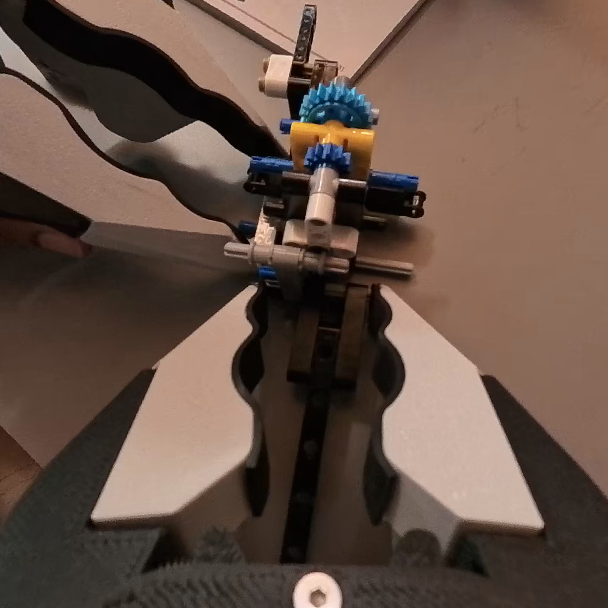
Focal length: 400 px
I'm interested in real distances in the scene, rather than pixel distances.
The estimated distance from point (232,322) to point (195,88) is 3.3 inches.
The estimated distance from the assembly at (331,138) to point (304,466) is 4.2 inches.
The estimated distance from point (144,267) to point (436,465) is 5.6 inches.
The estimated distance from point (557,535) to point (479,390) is 1.3 inches.
